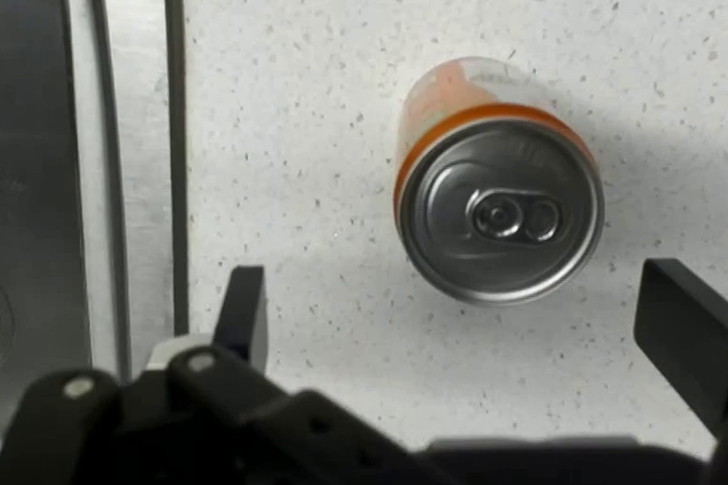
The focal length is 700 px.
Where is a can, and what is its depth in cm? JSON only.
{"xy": [498, 200], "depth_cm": 18.6}
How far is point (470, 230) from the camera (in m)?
0.189
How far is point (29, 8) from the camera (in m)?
0.417
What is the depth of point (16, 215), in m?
0.472
